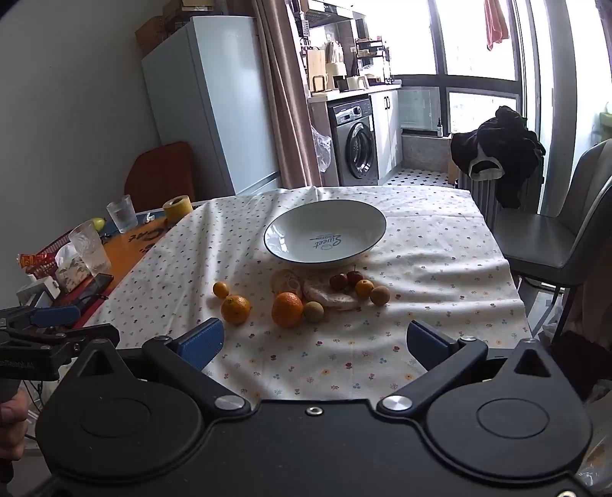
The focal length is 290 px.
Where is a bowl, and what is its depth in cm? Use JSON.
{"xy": [326, 233], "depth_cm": 51.9}
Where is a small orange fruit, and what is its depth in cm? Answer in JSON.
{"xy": [234, 307], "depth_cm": 35.8}
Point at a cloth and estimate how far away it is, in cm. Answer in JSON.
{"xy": [443, 266], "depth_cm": 39.4}
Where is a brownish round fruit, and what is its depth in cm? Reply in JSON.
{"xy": [381, 294], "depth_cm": 35.1}
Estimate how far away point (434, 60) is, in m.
2.147
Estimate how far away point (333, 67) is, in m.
1.948
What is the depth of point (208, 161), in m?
1.201
